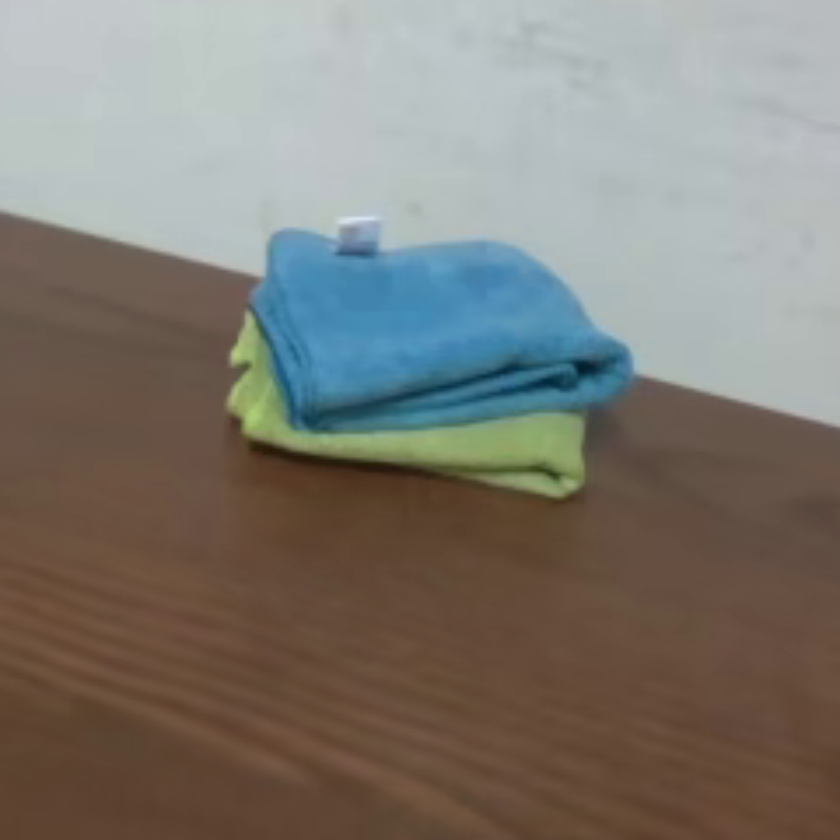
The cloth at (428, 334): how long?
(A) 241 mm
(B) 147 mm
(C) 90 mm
(B)
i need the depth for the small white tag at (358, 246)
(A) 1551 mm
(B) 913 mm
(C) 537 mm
(C)
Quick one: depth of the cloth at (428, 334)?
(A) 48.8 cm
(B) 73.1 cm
(A)
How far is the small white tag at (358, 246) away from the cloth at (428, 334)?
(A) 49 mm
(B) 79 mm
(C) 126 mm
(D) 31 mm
(B)
